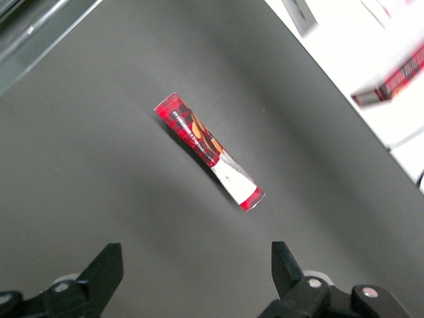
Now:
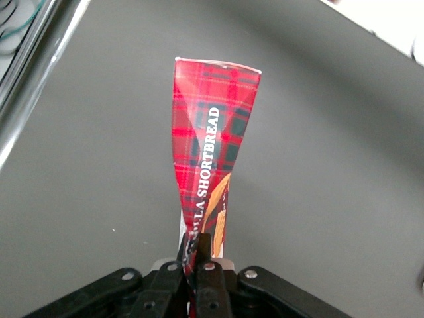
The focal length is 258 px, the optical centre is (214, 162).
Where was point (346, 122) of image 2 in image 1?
[339, 238]
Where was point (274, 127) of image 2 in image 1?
[265, 223]
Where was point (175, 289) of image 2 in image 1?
on the gripper
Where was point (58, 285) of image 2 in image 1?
out of view
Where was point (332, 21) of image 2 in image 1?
[354, 131]
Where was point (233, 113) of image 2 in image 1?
moved
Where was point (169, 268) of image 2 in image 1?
on the gripper
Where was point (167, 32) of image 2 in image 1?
[176, 84]
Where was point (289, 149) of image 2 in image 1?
hidden
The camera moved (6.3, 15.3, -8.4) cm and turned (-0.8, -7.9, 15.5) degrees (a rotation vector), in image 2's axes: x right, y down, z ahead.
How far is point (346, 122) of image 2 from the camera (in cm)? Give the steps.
Same point in image 1: (339, 238)
Lens distortion: small
Without the rotation = (339, 238) rotated by (0.8, 7.9, -15.5) degrees = (403, 196)
Disparity in y = 196 - 122 = 74 px
Pixels from centre = 196 - 162 = 34 px
Depth = (focal length * move down - pixels from centre * move ahead) / disparity = (258 * 15.3 - 34 * (-8.4)) / 74 = (3947.4 - (-285.6)) / 74 = 4233 / 74 = 57.2 cm
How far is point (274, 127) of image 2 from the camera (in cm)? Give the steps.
Same point in image 1: (265, 223)
Lens distortion: small
Without the rotation = (265, 223) rotated by (0.8, 7.9, -15.5) degrees = (317, 200)
Disparity in y = 200 - 127 = 73 px
Pixels from centre = 200 - 162 = 38 px
Depth = (focal length * move down - pixels from centre * move ahead) / disparity = (258 * 15.3 - 38 * (-8.4)) / 73 = (3947.4 - (-319.2)) / 73 = 4266.6 / 73 = 58.4 cm
